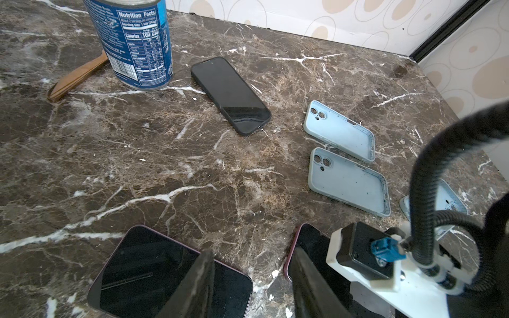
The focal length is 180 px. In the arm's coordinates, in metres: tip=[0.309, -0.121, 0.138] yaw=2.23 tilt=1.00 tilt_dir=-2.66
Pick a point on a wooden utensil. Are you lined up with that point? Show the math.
Wooden utensil: pixel (77, 77)
Where the gripper would land if it went straight down: (221, 263)
Error right in the picture ≈ -0.213 m
Error up in the picture ≈ 0.210 m
Picture right, in the arm's axes = (cos(yaw), sin(yaw)) = (cos(2.23), sin(2.23)) = (-0.612, 0.790)
Picture up, in the arm's axes = (-sin(yaw), cos(yaw)) = (-0.790, -0.612)
Move = error right · picture right + error up · picture up = -0.213 · (-0.612, 0.790) + 0.210 · (-0.790, -0.612) = (-0.036, -0.297) m
New position = tip + move = (0.309, -0.121) + (-0.036, -0.297) = (0.273, -0.418) m
Distance to move = √((-0.036)² + (-0.297)²) = 0.299 m
Lined up (within 0.02 m)? 0.299 ≥ 0.02, so no
